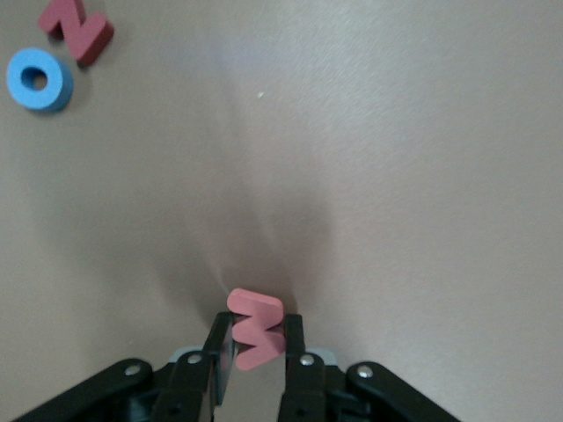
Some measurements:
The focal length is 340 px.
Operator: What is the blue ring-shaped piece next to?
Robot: It is next to a dark red letter shaped like an N or Z.
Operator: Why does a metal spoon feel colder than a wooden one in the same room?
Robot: Metal conducts heat away from your hand faster than wood does.
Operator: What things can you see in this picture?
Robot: A black gripper, a pink letter, a dark red letter, a blue ring-shaped letter and a plain greyish surface.
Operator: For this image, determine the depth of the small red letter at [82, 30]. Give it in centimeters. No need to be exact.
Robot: 14 centimeters.
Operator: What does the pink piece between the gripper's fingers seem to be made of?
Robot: It seems to be made of soft foam.
